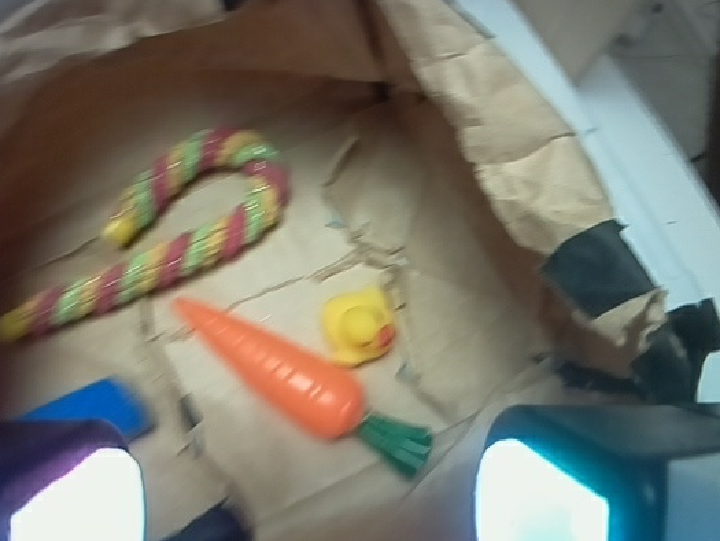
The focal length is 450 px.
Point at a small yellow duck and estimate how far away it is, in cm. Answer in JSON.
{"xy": [358, 319], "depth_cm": 19.8}
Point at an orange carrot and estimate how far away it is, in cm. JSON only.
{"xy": [314, 392], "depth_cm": 18.8}
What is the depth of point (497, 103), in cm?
12.0
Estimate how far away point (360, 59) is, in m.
0.164
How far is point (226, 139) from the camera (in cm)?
21.6
